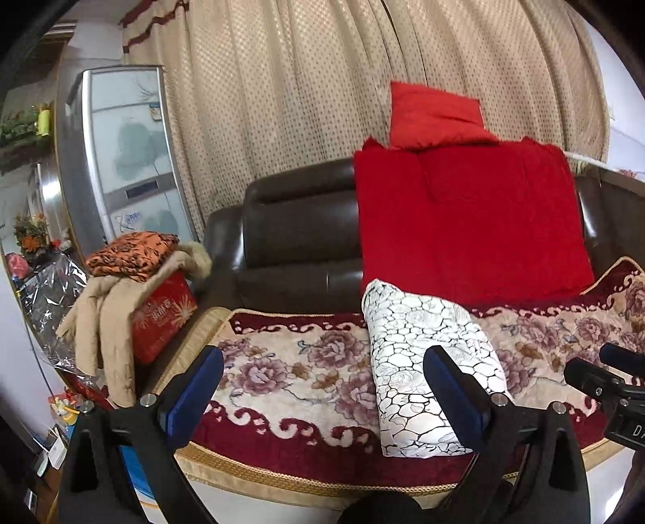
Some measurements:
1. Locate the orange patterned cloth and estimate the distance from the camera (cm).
x=133, y=250, 55.7 centimetres
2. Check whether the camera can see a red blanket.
Yep
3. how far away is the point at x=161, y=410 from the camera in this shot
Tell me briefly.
About 6.4 centimetres.
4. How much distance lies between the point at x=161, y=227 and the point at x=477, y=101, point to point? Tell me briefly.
Around 155.9 centimetres.
